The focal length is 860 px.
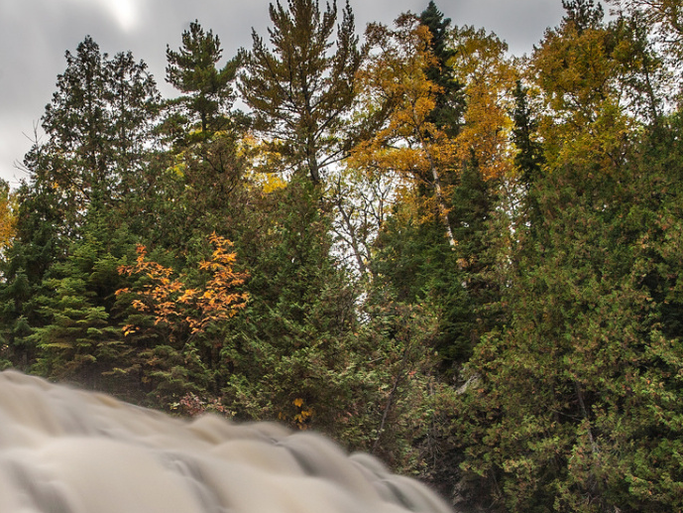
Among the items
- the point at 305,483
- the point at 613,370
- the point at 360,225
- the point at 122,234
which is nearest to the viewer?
the point at 305,483

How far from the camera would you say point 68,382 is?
2225cm

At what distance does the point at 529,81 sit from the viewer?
33601 millimetres

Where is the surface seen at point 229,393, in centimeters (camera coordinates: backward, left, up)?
(-2090, 277, -334)

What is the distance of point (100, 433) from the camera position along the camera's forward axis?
55.7 ft

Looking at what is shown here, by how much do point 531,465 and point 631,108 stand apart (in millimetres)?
15090

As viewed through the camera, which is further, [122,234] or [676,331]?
[122,234]

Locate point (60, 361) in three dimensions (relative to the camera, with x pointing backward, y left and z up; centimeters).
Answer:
(-2195, 747, -275)

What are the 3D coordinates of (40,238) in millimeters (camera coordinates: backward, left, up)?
(-25076, 9101, 626)

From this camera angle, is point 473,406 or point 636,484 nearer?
point 636,484

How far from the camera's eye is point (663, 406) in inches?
686

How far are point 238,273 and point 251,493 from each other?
356 inches

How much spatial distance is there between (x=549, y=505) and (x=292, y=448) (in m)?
5.26

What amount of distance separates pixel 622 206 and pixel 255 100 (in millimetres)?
16499

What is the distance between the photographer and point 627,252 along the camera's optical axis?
19821 mm

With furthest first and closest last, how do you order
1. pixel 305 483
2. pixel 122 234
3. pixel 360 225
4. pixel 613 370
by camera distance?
pixel 360 225 → pixel 122 234 → pixel 613 370 → pixel 305 483

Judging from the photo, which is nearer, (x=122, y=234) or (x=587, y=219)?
(x=587, y=219)

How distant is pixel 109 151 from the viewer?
36.9 metres

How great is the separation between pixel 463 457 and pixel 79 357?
32.2 feet

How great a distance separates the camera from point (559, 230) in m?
20.8

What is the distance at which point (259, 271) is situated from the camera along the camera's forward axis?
23244mm

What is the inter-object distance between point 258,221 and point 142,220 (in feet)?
12.9

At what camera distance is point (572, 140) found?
2757 cm
